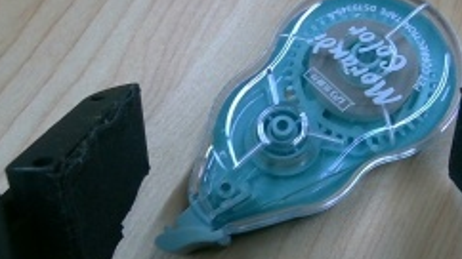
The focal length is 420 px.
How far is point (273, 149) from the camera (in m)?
0.103
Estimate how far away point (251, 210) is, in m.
0.100
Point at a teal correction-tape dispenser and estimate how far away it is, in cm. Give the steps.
Position in the image: (346, 103)
Endpoints: (189, 185), (445, 22)
Size in the image = √((445 − 189)² + (185 − 22)²) = 303 px
True size ≈ 8.2 cm
Depth = focal length × true size ÷ size in the image = 420 × 8.2 ÷ 303 = 11.4 cm
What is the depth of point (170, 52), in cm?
12.7
